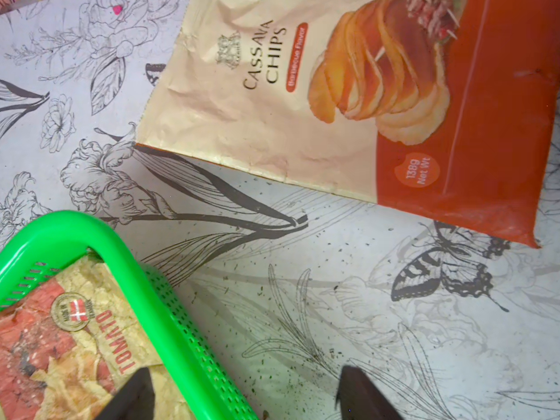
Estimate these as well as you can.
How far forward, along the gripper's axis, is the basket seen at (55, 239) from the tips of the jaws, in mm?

112 mm in the pointing direction.

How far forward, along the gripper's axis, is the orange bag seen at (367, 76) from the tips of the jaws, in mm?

178 mm in the pointing direction.

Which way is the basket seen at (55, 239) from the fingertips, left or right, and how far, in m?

0.132 m left to line up with the basket seen at (55, 239).

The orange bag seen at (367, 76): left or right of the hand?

Right, judging by the image.

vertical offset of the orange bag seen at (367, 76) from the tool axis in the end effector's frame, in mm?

The gripper's vertical error to the orange bag seen at (367, 76), expressed in its own frame, is 74 mm up.

